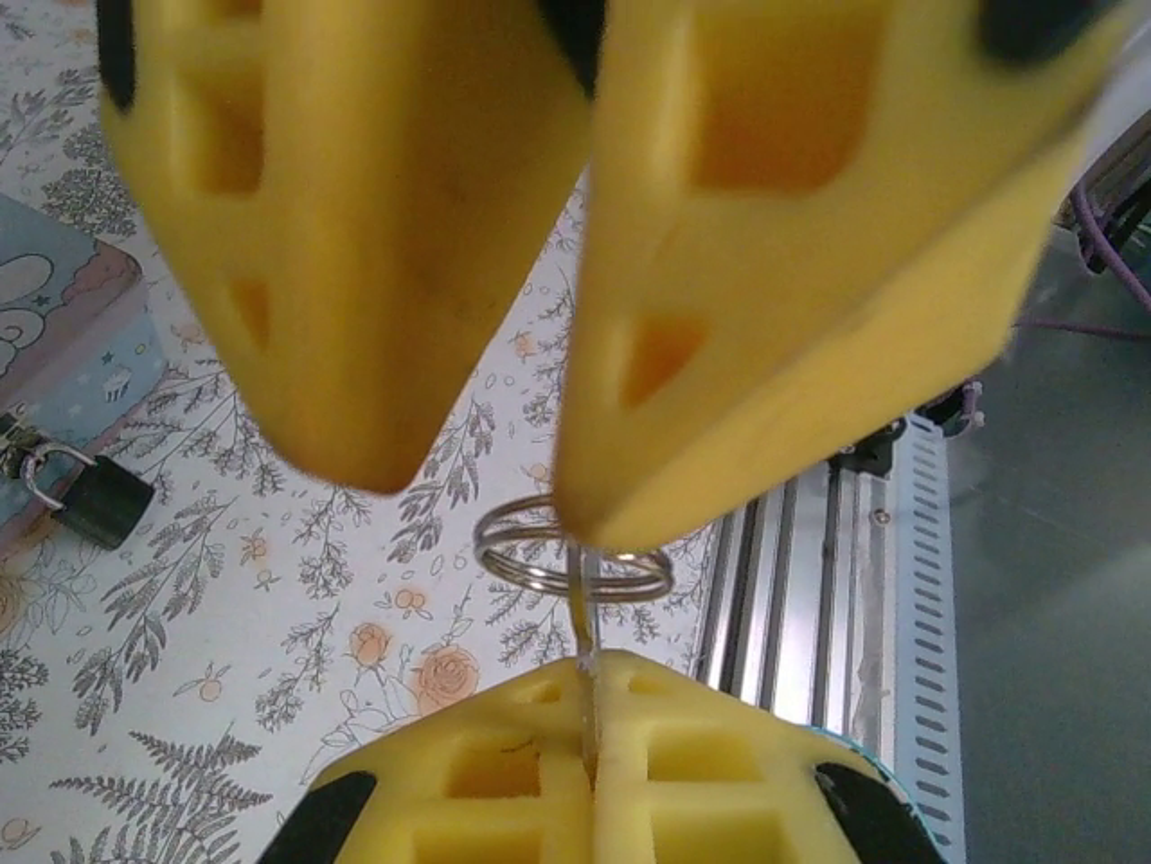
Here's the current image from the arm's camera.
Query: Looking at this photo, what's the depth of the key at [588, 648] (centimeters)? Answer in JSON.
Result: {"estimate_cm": 8.1}
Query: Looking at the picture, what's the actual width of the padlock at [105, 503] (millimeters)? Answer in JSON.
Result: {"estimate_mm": 31}
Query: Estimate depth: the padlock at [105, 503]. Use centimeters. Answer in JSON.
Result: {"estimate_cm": 29.8}
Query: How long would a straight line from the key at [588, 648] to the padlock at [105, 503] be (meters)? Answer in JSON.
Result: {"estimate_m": 0.298}
